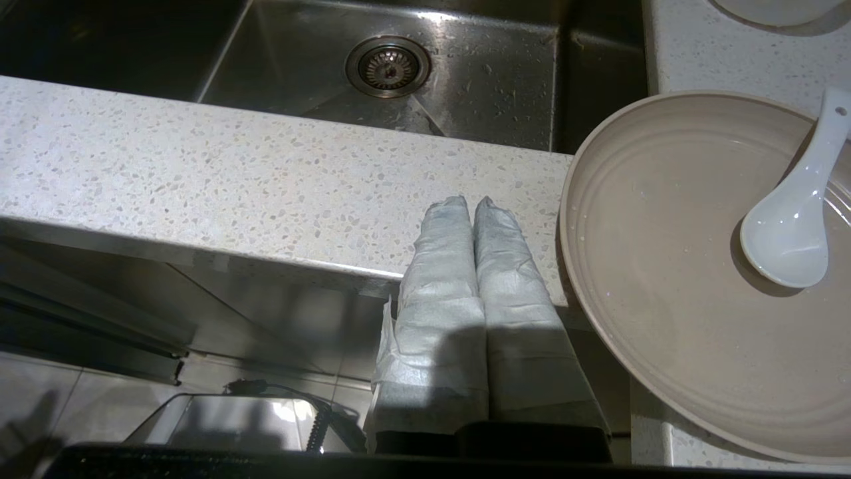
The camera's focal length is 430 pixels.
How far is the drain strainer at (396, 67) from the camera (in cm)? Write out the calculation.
Actual size ≈ 11.4 cm
Opposite edges: (346, 67), (429, 67)
Size in pixels = 429 - 346 = 83 px
Distance = focal length × actual size / size in pixels = 430 × 11.4 / 83 = 59.1 cm
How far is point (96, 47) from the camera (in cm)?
41.2
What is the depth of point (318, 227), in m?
0.246
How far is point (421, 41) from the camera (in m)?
0.615
